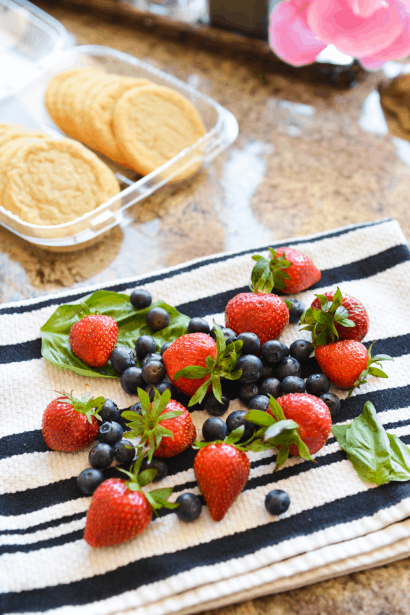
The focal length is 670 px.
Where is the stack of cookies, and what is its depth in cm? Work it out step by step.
Pixel: (123, 116)
Edge pixels: (46, 91), (197, 139)
Span in the image = sqrt((197 - 46)^2 + (139 - 91)^2) = 158 px
Actual span ≈ 10.5 cm
Distance = focal length * actual span / span in the image = 670 * 10.5 / 158 = 44.5 cm
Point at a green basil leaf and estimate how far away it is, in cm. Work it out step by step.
Pixel: (122, 319)
Edge pixels: (42, 341), (188, 316)
Span in the image = sqrt((188 - 42)^2 + (341 - 316)^2) = 148 px
Actual span ≈ 8.1 cm
Distance = focal length * actual span / span in the image = 670 * 8.1 / 148 = 36.7 cm
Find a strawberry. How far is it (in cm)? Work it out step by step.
Pixel: (123, 508)
Edge pixels: (86, 542), (156, 472)
Span in the image = sqrt((156 - 86)^2 + (542 - 472)^2) = 99 px
Actual span ≈ 4.4 cm
Distance = focal length * actual span / span in the image = 670 * 4.4 / 99 = 29.8 cm
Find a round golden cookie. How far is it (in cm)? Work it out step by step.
Pixel: (56, 182)
Edge pixels: (5, 188), (115, 177)
Span in the image = sqrt((115 - 5)^2 + (188 - 177)^2) = 111 px
Actual span ≈ 6.7 cm
Distance = focal length * actual span / span in the image = 670 * 6.7 / 111 = 40.4 cm
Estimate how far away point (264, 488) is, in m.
0.318
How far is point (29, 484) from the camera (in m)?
0.324
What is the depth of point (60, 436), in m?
0.321
